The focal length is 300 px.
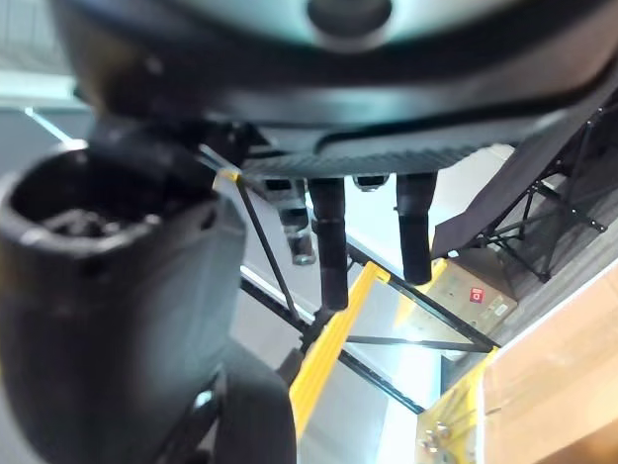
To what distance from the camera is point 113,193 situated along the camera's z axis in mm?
49

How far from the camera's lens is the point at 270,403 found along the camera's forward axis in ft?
0.30

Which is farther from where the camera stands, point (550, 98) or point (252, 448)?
point (252, 448)

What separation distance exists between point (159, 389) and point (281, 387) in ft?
0.16

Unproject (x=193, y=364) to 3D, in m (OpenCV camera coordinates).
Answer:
(-0.027, 0.031, 0.070)

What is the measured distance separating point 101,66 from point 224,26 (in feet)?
0.07

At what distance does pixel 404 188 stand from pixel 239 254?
78mm

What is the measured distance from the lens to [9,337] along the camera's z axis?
4.5 centimetres

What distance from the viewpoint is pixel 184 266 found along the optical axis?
56 mm

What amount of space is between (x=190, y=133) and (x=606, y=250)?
64.62 inches

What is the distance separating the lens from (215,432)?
0.08 m

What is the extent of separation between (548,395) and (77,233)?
0.39 m

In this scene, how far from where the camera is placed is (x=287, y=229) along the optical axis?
132 millimetres

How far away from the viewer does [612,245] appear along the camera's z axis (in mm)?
1138

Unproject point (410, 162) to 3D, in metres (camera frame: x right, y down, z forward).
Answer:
(0.024, -0.016, 0.070)

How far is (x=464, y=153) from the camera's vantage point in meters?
0.07

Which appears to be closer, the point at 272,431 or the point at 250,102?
the point at 250,102

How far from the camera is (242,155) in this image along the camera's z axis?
0.06 meters

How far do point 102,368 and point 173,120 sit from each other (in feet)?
0.14

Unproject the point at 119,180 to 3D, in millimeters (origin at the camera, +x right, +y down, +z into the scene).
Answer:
(-30, -8, 49)

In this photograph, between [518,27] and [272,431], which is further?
[272,431]
